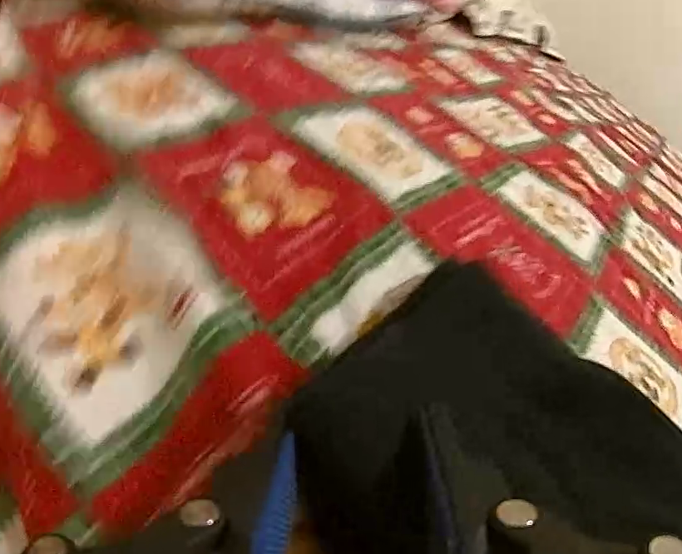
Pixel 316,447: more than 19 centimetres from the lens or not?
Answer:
nope
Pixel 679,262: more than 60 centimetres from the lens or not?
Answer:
nope
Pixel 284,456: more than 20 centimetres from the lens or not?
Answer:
nope
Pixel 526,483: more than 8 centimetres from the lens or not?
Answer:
yep
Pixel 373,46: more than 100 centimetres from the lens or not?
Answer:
nope
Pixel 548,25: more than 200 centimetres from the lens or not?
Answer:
nope
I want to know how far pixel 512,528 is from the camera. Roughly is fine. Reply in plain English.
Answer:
7 centimetres.
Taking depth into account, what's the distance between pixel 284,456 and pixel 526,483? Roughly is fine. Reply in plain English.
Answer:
Approximately 8 centimetres.
